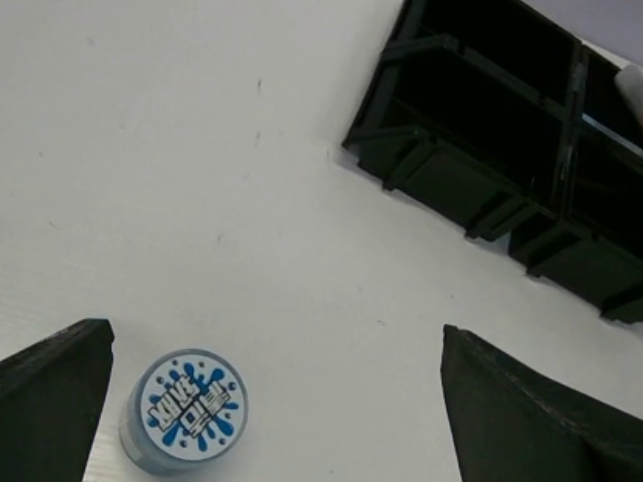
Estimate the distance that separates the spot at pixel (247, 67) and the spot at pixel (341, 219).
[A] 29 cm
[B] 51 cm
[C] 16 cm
[C] 16 cm
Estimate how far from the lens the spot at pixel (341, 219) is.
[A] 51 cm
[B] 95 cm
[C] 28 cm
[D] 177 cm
[A] 51 cm
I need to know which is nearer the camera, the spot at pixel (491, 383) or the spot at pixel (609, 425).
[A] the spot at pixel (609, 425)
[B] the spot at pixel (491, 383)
[A] the spot at pixel (609, 425)
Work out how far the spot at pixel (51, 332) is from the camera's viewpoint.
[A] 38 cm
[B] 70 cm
[A] 38 cm
